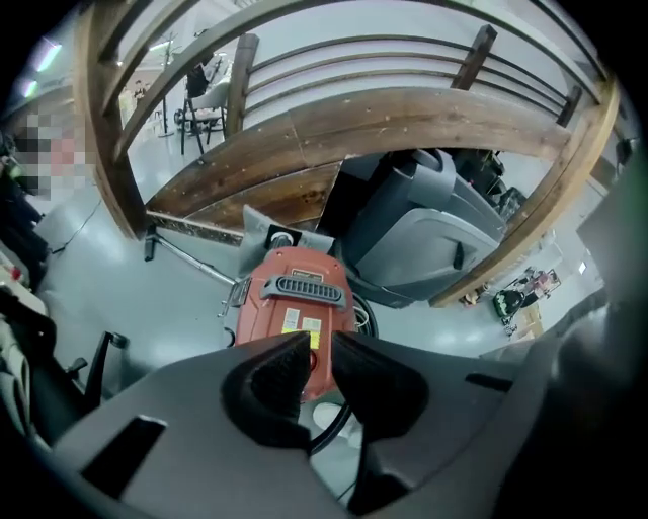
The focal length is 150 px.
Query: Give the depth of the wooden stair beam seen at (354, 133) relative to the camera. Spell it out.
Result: fifteen inches
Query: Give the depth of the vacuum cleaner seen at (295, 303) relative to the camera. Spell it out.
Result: ten inches
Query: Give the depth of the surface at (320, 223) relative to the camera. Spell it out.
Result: twenty-seven inches
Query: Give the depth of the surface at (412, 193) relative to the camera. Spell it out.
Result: fifteen inches
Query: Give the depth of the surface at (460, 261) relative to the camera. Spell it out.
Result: nineteen inches
